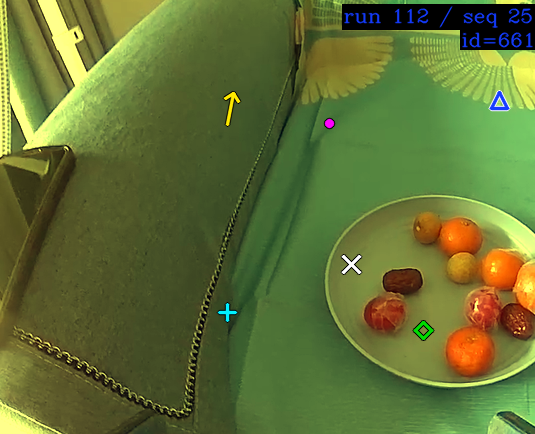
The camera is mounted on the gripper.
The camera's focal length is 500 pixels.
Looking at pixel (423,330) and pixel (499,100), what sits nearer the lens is pixel (423,330).
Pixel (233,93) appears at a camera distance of 479 millimetres.
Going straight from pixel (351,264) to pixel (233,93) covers 207 millimetres.
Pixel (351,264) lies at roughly 405 millimetres from the camera.
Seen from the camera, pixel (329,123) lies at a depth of 583 millimetres.
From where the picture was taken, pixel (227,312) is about 392 millimetres away.
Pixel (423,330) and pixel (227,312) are 156 millimetres apart.
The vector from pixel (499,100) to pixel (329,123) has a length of 223 millimetres.
